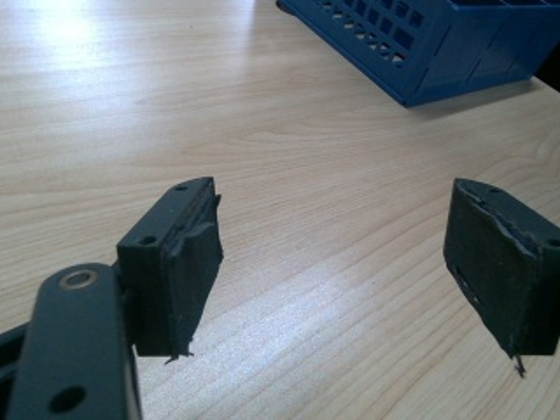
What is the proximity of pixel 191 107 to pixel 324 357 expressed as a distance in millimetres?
187

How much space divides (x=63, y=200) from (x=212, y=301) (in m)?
0.092

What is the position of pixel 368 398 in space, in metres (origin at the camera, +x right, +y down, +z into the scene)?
(0.038, 0.081, 0.159)

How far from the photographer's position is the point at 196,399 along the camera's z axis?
0.485ft

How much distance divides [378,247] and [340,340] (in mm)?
64

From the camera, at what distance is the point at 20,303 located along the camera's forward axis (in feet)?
0.526

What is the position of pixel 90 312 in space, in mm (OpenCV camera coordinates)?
(-31, 17, 65)

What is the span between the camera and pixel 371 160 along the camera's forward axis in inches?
10.64

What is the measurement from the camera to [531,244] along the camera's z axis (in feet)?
0.228

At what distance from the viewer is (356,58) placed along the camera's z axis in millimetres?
361

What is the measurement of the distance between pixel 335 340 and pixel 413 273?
6.5 cm

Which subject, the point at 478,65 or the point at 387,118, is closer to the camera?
the point at 387,118

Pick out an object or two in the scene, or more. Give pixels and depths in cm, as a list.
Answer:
- crate (436,34): 28.8 cm

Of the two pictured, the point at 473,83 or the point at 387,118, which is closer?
the point at 387,118

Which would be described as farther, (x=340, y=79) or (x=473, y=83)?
(x=473, y=83)

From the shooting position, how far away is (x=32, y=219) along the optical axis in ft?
0.610

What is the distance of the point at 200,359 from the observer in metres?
0.158

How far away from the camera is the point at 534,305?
0.070 m
